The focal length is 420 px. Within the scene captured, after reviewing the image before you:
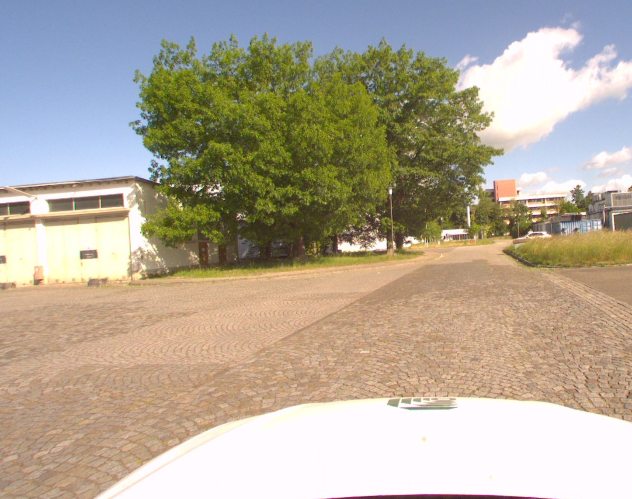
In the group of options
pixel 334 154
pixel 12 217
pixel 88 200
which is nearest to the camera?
pixel 334 154

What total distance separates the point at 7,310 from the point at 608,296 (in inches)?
728

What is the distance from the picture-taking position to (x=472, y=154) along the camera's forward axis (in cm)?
2931

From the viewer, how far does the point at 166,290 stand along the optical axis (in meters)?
20.9

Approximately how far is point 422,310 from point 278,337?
3009 mm

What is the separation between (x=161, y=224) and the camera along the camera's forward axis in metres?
23.9

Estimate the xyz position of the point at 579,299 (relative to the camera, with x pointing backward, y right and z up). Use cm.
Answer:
(-833, 581, -111)

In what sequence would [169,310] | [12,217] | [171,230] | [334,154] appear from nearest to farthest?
1. [169,310]
2. [171,230]
3. [334,154]
4. [12,217]

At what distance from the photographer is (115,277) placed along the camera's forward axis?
26.9m

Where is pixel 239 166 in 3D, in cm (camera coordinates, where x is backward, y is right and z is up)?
(-2131, -329, 391)

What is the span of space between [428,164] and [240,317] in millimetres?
32190

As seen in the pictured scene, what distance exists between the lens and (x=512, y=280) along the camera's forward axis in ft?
42.4

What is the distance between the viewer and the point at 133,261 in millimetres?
26249

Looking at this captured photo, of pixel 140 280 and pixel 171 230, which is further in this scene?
pixel 140 280

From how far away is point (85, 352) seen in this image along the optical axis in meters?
7.82

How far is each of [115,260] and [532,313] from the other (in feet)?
80.2

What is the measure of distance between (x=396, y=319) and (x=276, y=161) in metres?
14.8

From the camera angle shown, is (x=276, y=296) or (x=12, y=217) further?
(x=12, y=217)

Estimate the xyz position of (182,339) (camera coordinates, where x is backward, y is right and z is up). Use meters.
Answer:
(-8.10, -2.15, -1.52)

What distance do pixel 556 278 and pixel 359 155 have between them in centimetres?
1302

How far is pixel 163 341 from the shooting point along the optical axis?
8061 millimetres

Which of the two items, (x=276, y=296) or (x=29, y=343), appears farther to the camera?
(x=276, y=296)

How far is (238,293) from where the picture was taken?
52.0 feet
